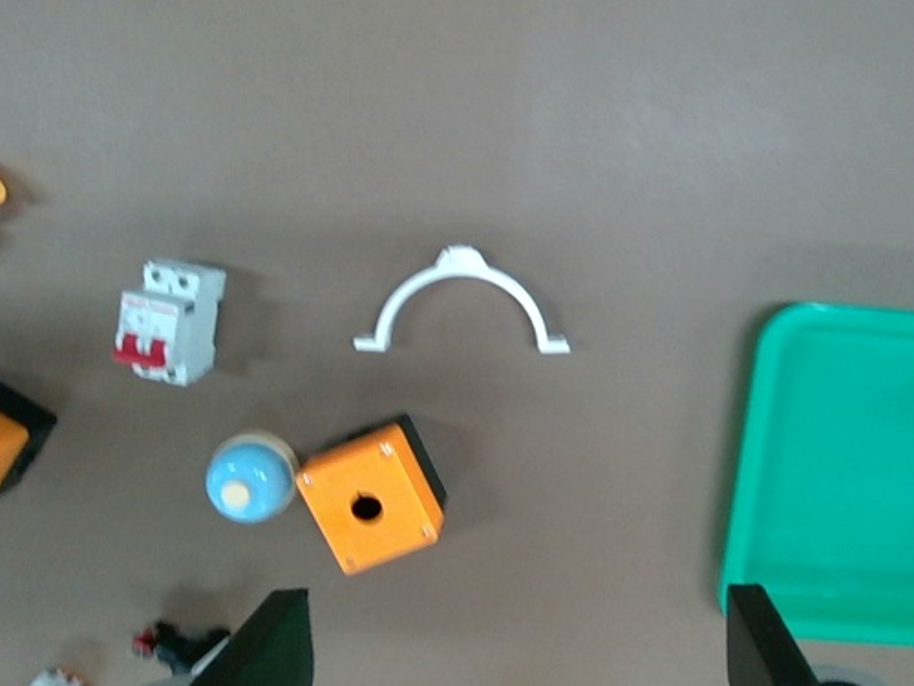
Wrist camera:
Should the end effector go left or right so it's aligned with the circuit breaker at (165,339)?
a) right b) left
Answer:
b
Along the approach vector, what's the offset from the TCP to the circuit breaker at (165,339)?
a) 11.6 in b) 7.8 in
Answer:
a
How much up-down offset separates the circuit breaker at (165,339) from the TCP's approach line in the tool frame?
a) 1.1 in down b) 1.1 in up
Answer:
b
